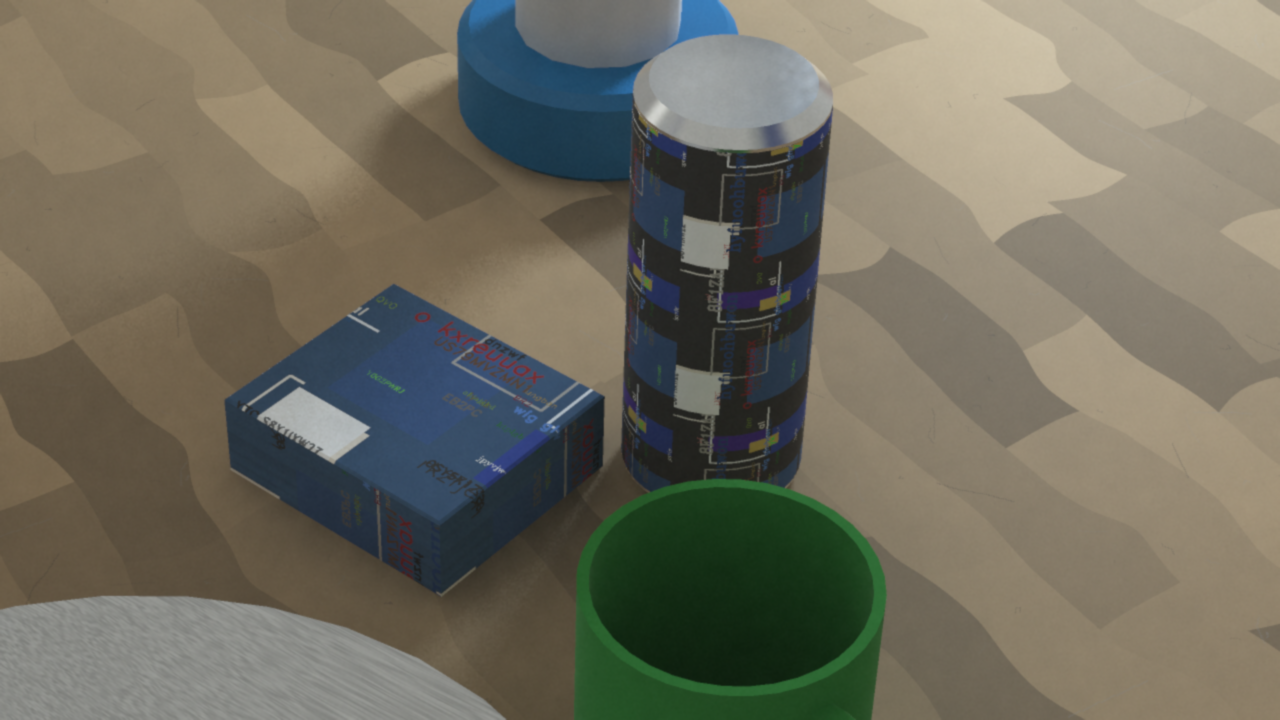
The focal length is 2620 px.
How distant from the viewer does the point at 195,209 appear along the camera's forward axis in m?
0.865

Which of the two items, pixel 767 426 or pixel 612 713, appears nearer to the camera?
pixel 612 713

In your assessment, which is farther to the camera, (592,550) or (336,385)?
(336,385)

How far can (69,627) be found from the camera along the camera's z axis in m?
0.687

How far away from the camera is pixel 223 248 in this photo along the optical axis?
849mm

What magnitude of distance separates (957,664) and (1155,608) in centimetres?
6.2

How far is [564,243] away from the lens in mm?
857

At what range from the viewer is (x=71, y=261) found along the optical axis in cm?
84.2

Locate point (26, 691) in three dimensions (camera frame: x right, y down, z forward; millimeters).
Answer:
(-158, 86, 677)

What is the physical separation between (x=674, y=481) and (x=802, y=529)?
0.330ft

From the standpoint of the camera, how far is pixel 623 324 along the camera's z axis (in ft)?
2.705

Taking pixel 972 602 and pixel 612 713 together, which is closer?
pixel 612 713

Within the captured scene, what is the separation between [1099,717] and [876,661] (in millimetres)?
102

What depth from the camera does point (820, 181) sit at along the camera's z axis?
697 mm

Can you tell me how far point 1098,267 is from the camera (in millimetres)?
855

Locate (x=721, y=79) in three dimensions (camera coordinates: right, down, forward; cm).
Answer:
(2.1, -7.4, 69.1)

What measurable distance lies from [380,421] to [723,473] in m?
0.098
